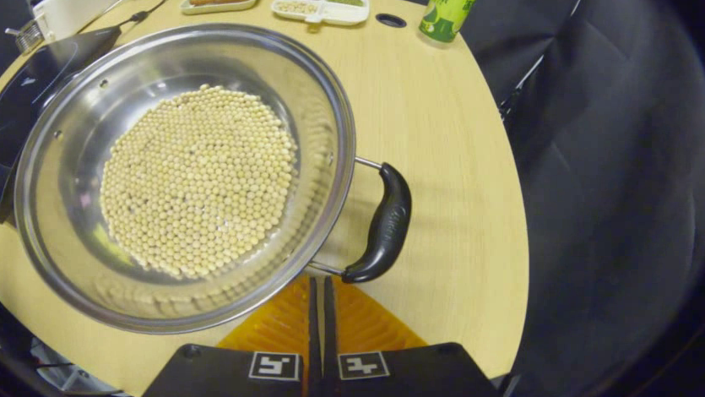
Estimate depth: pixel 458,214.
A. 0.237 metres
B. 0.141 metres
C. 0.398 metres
A
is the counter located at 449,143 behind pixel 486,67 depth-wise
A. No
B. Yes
A
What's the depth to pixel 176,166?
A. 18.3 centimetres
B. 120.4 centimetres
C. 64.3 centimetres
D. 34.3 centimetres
A
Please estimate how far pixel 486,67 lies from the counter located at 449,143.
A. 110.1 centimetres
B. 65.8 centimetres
B
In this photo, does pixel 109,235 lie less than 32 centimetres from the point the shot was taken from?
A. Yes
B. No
A
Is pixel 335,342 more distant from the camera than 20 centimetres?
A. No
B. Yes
A
